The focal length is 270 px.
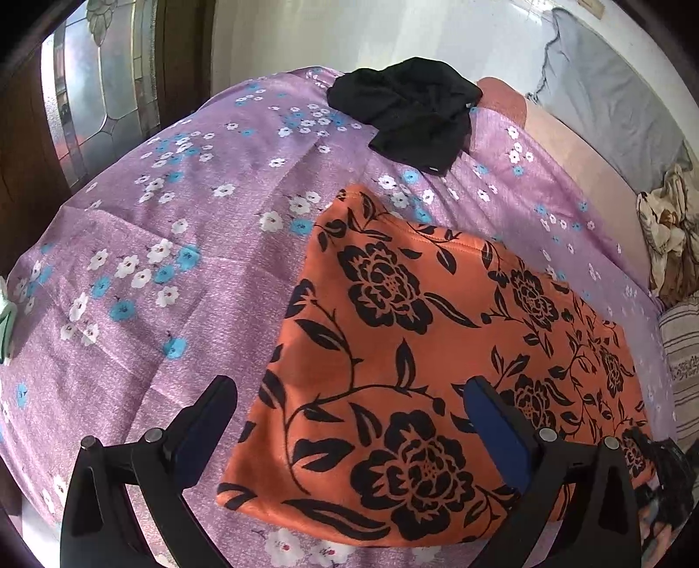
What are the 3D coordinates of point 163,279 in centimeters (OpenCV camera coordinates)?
(-14.8, -1.7, 17.8)

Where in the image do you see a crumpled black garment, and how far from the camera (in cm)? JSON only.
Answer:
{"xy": [411, 114], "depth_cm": 33.5}

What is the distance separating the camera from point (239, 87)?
0.42 meters

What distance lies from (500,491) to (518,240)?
328 millimetres

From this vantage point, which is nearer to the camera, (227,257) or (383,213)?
(227,257)

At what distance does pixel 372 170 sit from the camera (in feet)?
1.06

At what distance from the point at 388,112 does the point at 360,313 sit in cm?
34.1

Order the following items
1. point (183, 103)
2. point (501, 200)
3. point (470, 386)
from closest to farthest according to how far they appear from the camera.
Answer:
point (470, 386) < point (501, 200) < point (183, 103)

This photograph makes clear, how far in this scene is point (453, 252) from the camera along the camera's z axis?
0.24 metres

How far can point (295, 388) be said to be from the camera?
131 mm

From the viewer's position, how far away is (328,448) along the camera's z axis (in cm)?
11.7

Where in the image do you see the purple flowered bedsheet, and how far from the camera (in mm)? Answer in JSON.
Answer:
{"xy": [184, 271], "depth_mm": 187}

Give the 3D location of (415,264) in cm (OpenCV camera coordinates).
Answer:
(5.6, -3.0, 21.8)

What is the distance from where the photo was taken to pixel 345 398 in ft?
0.45

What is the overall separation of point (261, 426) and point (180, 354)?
7.9 centimetres

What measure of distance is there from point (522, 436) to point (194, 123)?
0.55 metres

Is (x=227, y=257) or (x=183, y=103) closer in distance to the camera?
(x=227, y=257)

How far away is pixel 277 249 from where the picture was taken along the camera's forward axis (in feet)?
0.71

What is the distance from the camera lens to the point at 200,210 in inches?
8.98
